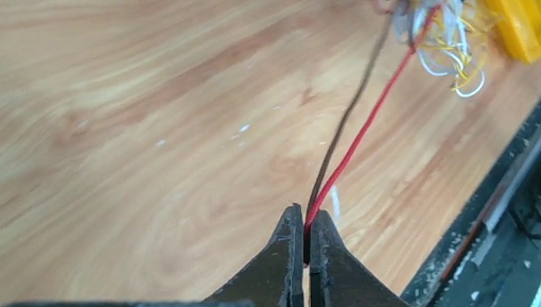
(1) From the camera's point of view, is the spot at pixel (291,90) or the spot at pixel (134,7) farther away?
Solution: the spot at pixel (291,90)
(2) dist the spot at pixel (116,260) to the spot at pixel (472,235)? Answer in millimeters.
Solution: about 386 millimeters
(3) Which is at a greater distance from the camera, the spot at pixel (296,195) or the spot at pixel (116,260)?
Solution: the spot at pixel (296,195)
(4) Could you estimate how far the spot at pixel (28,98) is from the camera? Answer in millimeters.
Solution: about 298 millimeters
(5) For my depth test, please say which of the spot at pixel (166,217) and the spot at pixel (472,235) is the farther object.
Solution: the spot at pixel (472,235)
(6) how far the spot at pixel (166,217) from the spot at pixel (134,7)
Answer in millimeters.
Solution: about 155 millimeters
